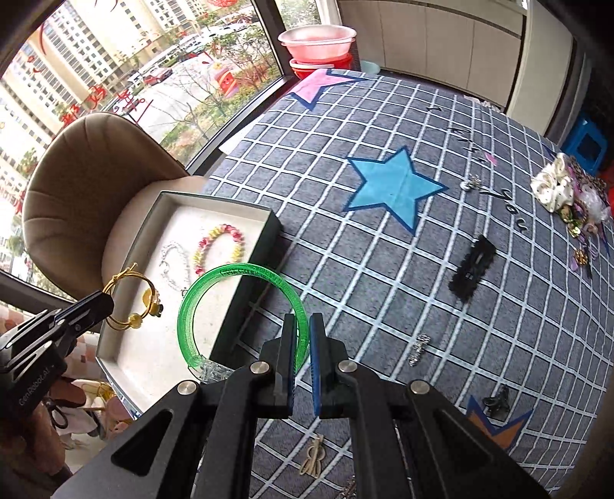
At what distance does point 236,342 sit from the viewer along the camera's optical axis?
0.239 meters

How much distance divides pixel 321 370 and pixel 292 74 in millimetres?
1582

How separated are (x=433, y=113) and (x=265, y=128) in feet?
0.948

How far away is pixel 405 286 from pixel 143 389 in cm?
35.9

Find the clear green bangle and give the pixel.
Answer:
(238, 307)

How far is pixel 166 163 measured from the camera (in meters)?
0.542

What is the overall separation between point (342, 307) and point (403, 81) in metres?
0.455

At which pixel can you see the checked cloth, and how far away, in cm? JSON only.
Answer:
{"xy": [384, 269], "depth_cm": 22.8}

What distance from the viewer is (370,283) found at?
227mm

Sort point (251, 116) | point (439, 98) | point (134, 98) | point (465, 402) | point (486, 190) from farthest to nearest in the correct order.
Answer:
point (251, 116) → point (134, 98) → point (439, 98) → point (486, 190) → point (465, 402)

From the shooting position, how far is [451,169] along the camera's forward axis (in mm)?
248

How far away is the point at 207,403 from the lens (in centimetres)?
6.4

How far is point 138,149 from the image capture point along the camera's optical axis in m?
0.484

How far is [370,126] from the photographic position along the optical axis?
0.996 feet

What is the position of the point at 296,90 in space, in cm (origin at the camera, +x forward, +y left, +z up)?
(38.7, 0.8, 34.7)

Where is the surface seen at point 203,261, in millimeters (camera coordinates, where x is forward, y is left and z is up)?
(280, 122, 1)

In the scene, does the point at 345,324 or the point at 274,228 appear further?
the point at 274,228

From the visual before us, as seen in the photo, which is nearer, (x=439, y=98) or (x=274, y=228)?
(x=274, y=228)

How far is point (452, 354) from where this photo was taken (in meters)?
0.180
